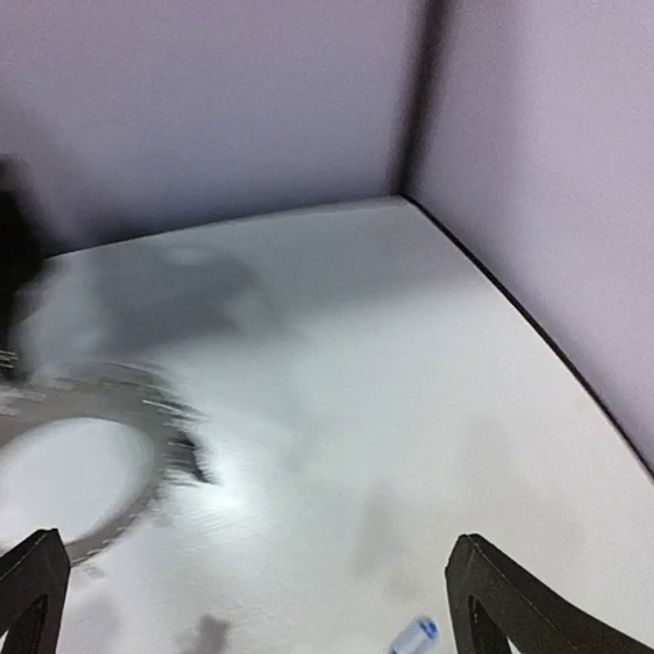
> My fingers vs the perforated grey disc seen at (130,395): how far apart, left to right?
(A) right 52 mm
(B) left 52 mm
(B)
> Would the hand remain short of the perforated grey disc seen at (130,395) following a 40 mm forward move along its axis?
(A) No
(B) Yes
(B)
